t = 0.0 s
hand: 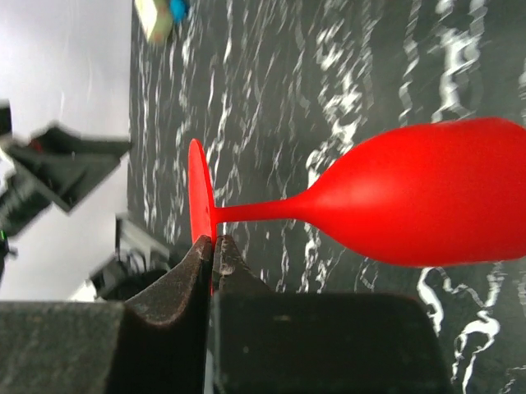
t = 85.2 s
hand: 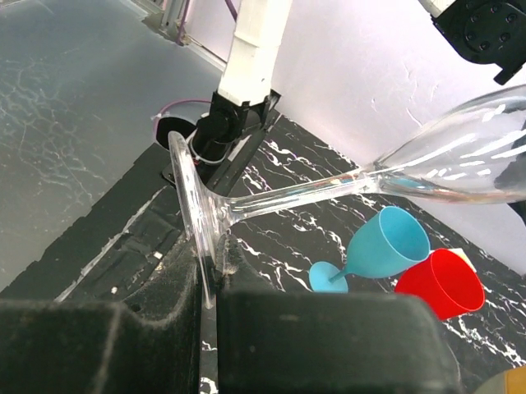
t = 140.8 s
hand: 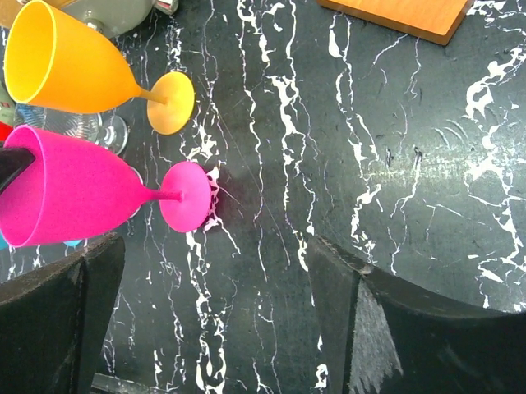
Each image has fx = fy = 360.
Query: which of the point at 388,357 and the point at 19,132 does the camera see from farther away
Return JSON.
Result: {"value": "point at 19,132"}
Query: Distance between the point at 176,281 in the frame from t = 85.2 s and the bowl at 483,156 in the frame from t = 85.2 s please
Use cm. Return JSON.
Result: {"value_cm": 14.5}
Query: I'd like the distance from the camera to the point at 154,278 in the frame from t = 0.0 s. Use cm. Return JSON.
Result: {"value_cm": 63.5}
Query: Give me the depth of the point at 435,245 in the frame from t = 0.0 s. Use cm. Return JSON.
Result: {"value_cm": 17.1}
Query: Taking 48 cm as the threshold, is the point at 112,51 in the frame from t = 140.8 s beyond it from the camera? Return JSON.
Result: {"value": false}
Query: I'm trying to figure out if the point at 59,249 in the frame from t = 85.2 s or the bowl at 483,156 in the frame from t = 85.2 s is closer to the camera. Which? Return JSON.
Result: {"value": "bowl at 483,156 in the frame from t = 85.2 s"}
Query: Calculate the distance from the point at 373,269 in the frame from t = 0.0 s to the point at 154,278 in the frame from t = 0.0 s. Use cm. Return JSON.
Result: {"value_cm": 41.7}
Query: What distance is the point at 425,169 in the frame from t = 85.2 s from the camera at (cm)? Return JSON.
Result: {"value_cm": 16.3}
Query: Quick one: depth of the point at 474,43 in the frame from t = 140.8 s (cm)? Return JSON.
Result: {"value_cm": 27.6}
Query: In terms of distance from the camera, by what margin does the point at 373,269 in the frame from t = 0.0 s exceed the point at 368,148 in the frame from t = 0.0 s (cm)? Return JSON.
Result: {"value_cm": 18.3}
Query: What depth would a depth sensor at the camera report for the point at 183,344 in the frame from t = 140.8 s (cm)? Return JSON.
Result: {"value_cm": 39.3}
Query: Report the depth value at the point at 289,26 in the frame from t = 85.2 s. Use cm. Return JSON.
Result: {"value_cm": 73.9}
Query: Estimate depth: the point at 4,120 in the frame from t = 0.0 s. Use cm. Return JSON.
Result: {"value_cm": 40.9}
